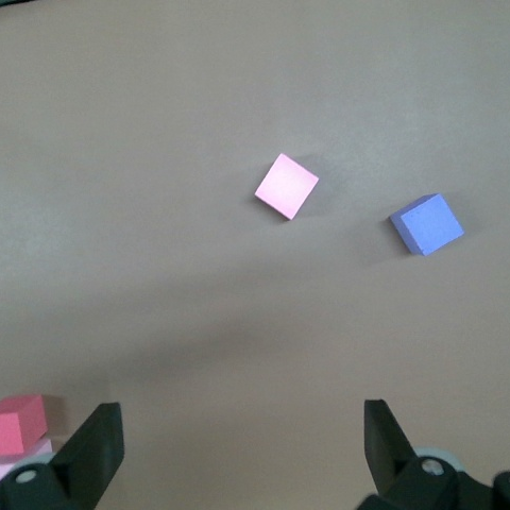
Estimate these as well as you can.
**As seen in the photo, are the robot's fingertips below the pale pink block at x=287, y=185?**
Yes.

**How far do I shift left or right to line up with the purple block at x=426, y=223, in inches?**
Maybe 8.3 in to the right.

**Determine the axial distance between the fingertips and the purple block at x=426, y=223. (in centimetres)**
36.5 cm or so.

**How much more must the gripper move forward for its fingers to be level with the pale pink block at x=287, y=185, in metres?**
Approximately 0.374 m.

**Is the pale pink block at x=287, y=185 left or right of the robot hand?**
The answer is right.

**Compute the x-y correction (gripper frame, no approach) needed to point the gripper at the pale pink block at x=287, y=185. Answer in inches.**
Shift 1.3 in to the right and 4.3 in up.

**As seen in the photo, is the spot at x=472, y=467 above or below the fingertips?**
The spot at x=472, y=467 appears below the fingertips in the photo.

